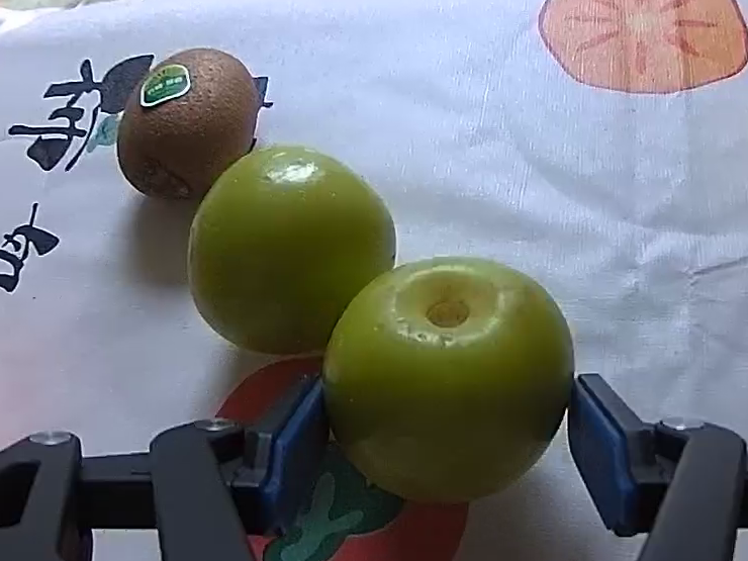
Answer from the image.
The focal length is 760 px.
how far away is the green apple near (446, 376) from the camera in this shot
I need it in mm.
about 120 millimeters
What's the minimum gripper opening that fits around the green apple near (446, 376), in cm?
about 4.4 centimeters
